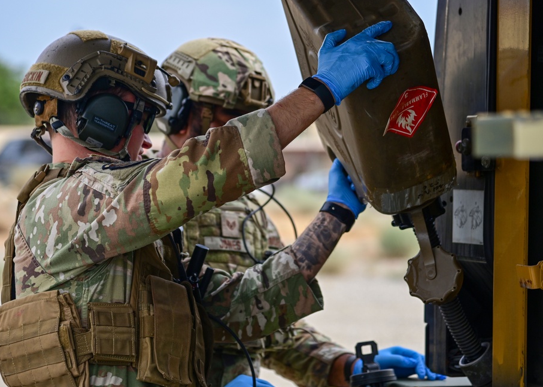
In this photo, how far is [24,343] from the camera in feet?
14.1

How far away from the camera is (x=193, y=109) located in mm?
6828

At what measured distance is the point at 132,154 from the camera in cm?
491

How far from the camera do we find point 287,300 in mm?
5369

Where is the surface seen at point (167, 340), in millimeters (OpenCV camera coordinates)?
(-330, 465, 4367)

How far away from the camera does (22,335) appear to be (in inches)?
170

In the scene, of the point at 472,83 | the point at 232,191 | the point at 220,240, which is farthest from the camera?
the point at 220,240

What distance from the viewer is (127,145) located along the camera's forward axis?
4.82m

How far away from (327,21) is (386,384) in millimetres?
1756

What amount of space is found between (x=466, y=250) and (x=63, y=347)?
4.78ft

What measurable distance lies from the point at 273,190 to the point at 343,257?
31076mm

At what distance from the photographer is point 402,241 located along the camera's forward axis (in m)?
39.5

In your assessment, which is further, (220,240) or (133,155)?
(220,240)

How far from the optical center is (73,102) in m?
4.69

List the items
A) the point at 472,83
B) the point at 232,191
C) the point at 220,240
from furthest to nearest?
the point at 220,240 > the point at 472,83 > the point at 232,191

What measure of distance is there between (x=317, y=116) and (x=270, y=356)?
314cm

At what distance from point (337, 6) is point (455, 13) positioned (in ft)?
3.05

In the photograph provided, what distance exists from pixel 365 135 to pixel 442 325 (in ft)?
3.83

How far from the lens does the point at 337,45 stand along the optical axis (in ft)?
13.7

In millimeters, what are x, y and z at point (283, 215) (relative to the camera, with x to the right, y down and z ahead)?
(433, 779, 49788)

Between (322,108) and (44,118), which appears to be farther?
(44,118)

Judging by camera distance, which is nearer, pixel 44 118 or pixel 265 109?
pixel 265 109

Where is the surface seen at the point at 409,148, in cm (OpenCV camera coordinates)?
(42, -14, 419)
